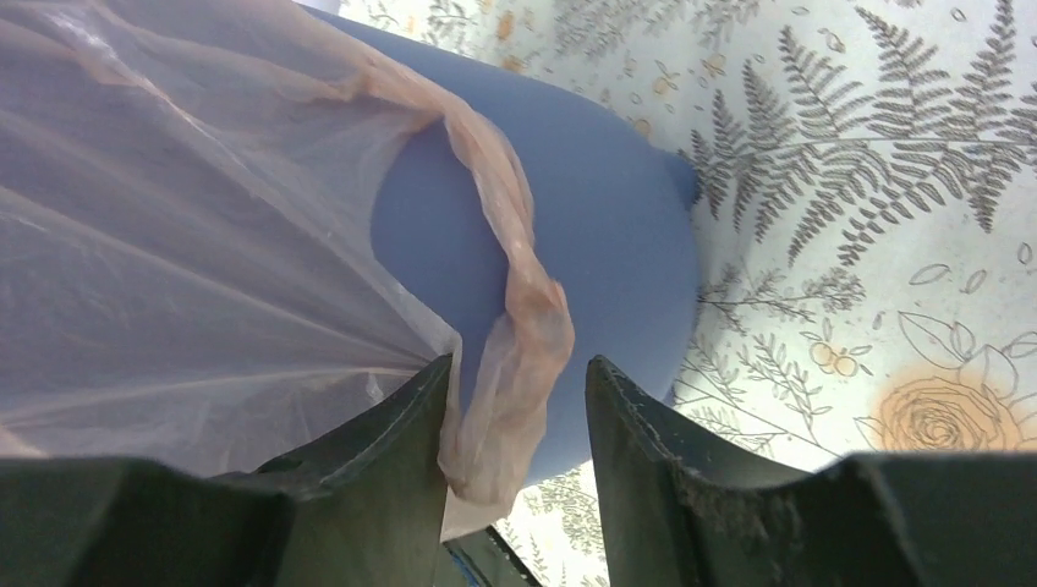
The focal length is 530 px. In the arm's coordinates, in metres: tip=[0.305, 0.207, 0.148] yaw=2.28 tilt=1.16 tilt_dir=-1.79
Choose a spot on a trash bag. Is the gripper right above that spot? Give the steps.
Trash bag: pixel (214, 327)
Going straight down, the gripper lands at: (520, 364)
Error right in the image ≈ -0.018 m
Error up in the image ≈ 0.014 m
Image right, in the arm's axes = (cos(yaw), sin(yaw)) = (cos(2.28), sin(2.28)) = (-0.651, 0.759)
Image up, in the arm's axes = (-sin(yaw), cos(yaw)) = (-0.759, -0.651)
Move = error right × image right + error up × image up = -0.018 × (-0.651, 0.759) + 0.014 × (-0.759, -0.651) = (0.001, -0.023) m
New position = tip + move = (0.305, 0.207) + (0.001, -0.023) = (0.306, 0.184) m
Distance to move = √(0.001² + (-0.023)²) = 0.023 m
Lined up (within 0.02 m)? 0.023 ≥ 0.02, so no
